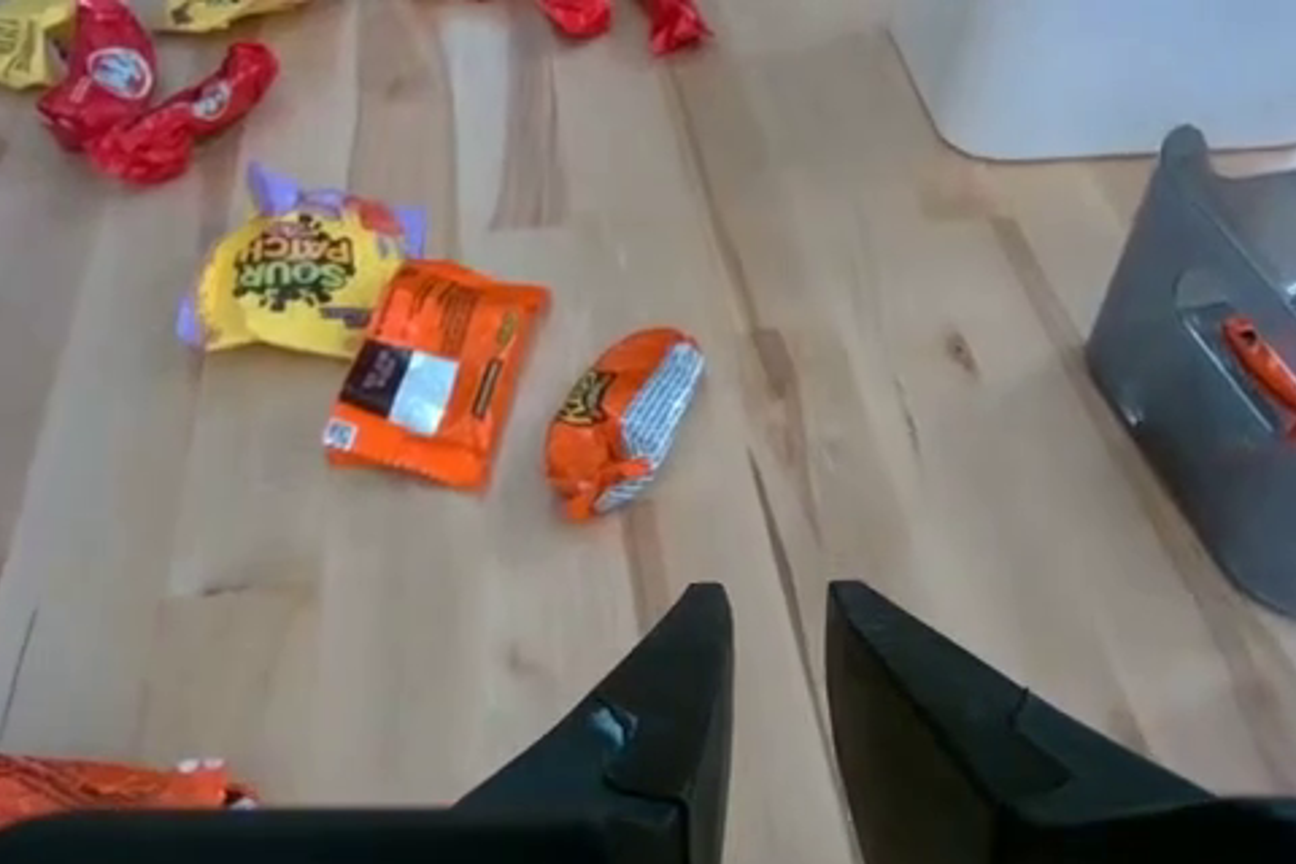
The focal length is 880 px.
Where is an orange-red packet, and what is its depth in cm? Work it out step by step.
Location: (427, 392)
Edges: (360, 349), (511, 400)
Span in pixels = sqrt((511 - 360)^2 + (400 - 349)^2) = 159 px
Physical span ≈ 4.9 cm
Distance = focal length * physical span / span in pixels = 880 * 4.9 / 159 = 27.1 cm
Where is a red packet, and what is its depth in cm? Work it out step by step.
Location: (98, 98)
Edges: (69, 65), (149, 96)
Span in pixels = sqrt((149 - 69)^2 + (96 - 65)^2) = 86 px
Physical span ≈ 3.3 cm
Distance = focal length * physical span / span in pixels = 880 * 3.3 / 86 = 33.8 cm
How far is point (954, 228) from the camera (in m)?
0.350
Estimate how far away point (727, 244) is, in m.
0.338
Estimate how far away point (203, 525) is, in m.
0.260
